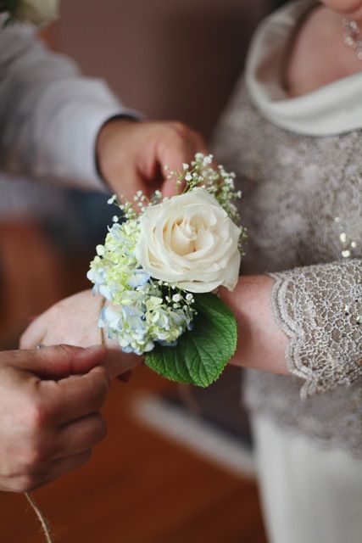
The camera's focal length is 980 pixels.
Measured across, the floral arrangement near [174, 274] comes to 9.1 centimeters.
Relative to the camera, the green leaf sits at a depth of 63.2 centimeters.
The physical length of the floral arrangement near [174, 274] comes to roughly 13.8 centimeters.
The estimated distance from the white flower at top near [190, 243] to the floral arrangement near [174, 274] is 2.3 centimeters.
